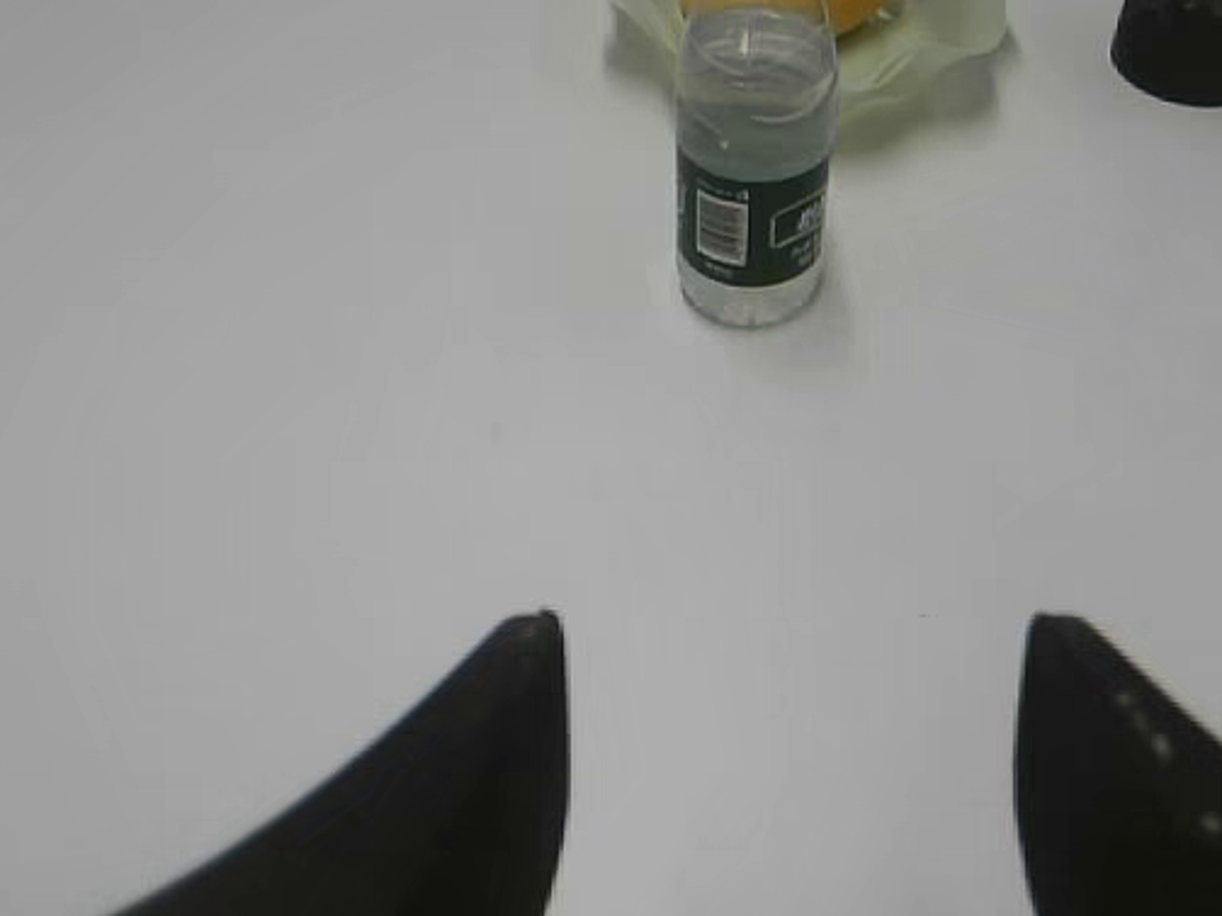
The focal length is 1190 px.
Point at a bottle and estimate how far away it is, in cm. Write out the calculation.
Location: (759, 57)
Endpoints: (679, 93), (836, 93)
Size in pixels = 836 − 679 = 157 px
Real size ≈ 5.3 cm
Distance = focal length × real size / size in pixels = 1190 × 5.3 / 157 = 40.2 cm
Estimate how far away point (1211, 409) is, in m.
0.45
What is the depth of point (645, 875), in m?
0.33
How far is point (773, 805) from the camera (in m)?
0.34
